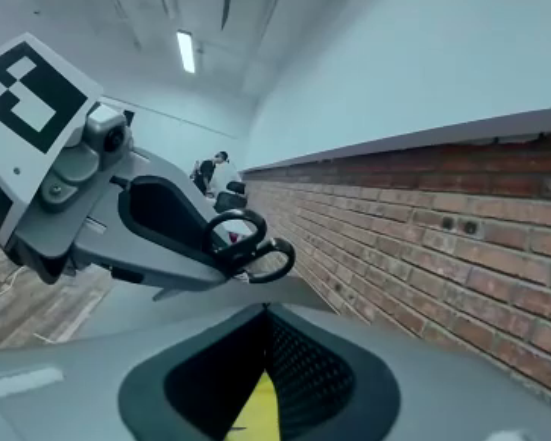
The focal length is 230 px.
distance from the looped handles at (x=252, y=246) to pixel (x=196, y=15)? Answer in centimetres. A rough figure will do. Estimated: 296 centimetres.
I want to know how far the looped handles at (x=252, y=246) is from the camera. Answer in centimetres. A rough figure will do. Looks like 15 centimetres.
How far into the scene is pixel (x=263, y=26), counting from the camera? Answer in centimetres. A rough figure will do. Roughly 223 centimetres from the viewpoint.
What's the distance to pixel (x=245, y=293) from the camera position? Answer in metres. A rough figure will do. Estimated at 0.90 metres.
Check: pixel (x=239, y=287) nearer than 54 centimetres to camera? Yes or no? No
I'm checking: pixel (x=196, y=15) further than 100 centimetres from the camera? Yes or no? Yes
